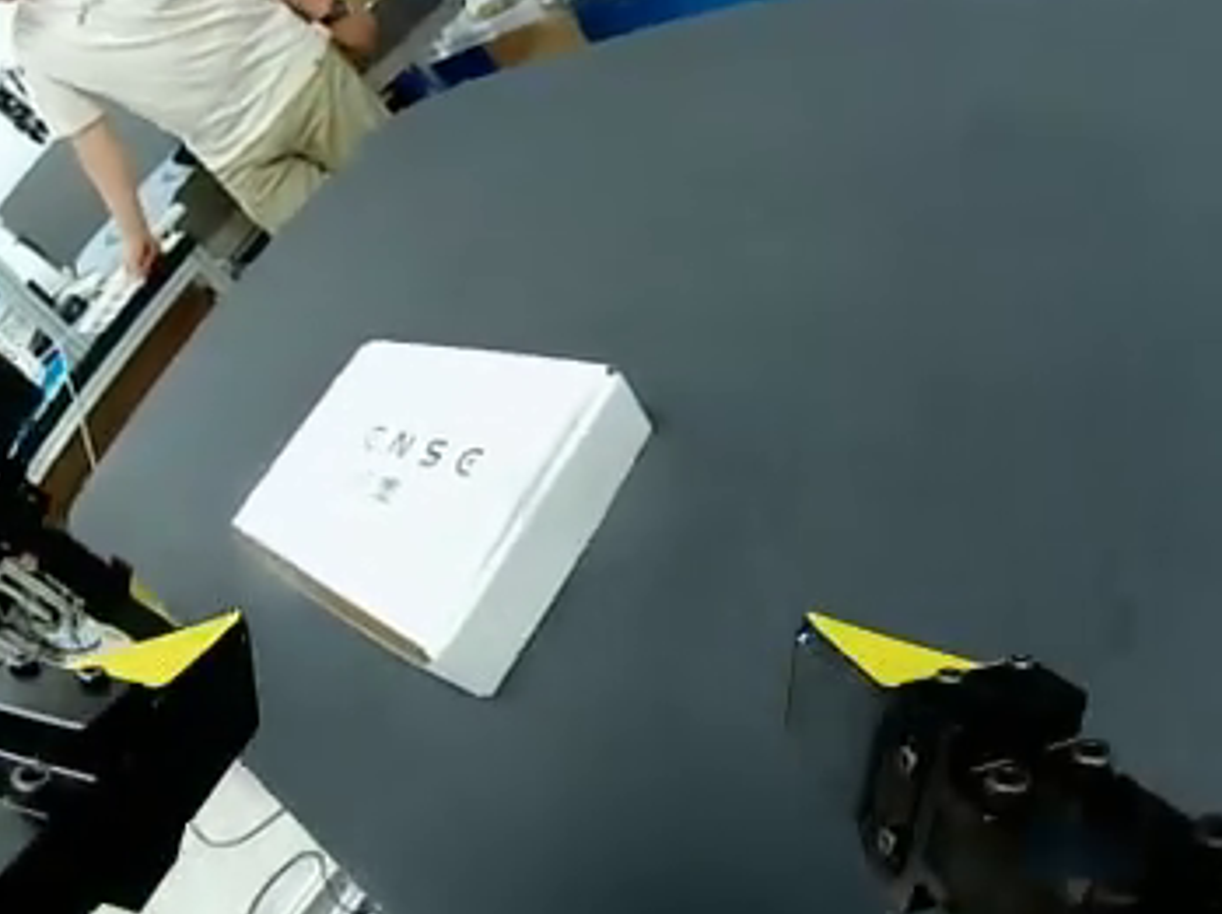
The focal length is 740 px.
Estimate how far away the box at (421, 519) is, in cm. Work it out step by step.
Actual span: about 14.1 cm
Opposite edges: (352, 623), (531, 355)
Span in the image = sqrt((531 - 352)^2 + (623 - 355)^2) = 322 px
Distance = focal length * actual span / span in the image = 740 * 14.1 / 322 = 32.4 cm
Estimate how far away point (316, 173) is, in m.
1.52
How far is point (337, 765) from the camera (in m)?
0.28
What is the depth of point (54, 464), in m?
1.25
